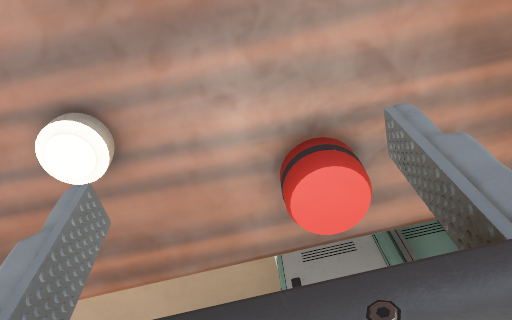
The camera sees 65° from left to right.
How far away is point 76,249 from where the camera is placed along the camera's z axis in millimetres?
131

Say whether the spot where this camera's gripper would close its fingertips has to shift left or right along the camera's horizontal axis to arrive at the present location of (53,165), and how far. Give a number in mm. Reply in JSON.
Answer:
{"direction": "left", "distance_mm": 157}

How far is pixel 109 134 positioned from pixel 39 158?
0.188 ft

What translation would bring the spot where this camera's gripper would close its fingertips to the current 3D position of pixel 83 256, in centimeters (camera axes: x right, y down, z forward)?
(-5.1, 2.9, -1.9)

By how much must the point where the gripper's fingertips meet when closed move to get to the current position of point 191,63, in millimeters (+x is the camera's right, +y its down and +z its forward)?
(-45, -79, 166)

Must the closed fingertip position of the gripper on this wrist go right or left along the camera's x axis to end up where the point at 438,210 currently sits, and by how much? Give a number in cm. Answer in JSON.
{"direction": "right", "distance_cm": 5.7}

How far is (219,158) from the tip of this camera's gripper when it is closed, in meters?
0.207

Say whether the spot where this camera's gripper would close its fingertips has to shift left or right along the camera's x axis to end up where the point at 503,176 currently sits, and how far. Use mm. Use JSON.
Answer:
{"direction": "right", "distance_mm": 64}

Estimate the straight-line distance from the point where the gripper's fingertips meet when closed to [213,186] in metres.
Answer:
0.221

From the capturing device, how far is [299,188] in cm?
32.0

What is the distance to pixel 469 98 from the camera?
1.131 feet

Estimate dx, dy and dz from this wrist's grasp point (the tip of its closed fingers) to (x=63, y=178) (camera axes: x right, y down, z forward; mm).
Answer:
(-153, 12, 181)

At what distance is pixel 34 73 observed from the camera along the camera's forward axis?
316 millimetres

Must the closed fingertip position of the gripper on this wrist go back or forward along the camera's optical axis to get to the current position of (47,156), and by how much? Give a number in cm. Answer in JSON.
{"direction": "forward", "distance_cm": 16.7}

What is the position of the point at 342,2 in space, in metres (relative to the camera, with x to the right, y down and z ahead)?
(0.065, -0.119, 0.304)

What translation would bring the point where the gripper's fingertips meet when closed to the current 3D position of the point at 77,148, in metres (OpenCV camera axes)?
(-0.135, -0.012, 0.166)

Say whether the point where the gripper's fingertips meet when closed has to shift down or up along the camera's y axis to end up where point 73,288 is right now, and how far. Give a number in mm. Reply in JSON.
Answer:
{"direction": "down", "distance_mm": 36}

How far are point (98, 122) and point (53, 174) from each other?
0.057m

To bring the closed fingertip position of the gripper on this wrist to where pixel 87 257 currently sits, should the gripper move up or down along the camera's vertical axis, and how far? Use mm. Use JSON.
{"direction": "down", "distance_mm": 30}

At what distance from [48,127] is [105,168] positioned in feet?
0.174
